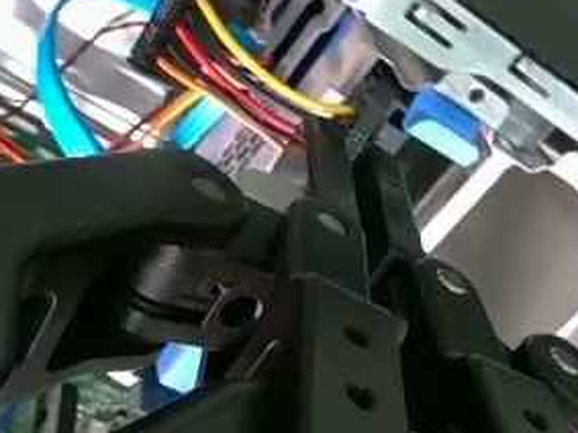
> What depth would a depth sensor at the camera report for the point at x=340, y=66? In mm, please.
about 191mm
> Estimate depth: the point at x=115, y=29. In mm, please.
about 315mm
> Relative to the camera, is the point at x=497, y=158 nearer than the point at x=470, y=25?
no
> What's the camera's distance to the point at x=436, y=125? In mm, please.
about 167mm
